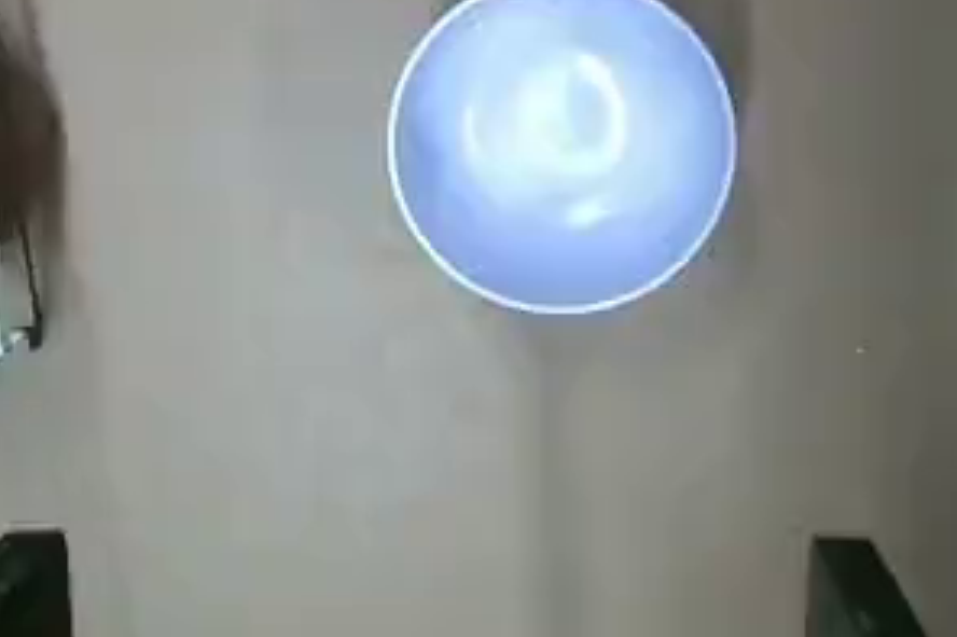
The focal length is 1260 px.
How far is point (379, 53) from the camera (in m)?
0.541
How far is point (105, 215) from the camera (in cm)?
55.9
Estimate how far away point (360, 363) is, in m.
0.563
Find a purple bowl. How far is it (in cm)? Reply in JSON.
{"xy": [564, 143], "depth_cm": 52.9}
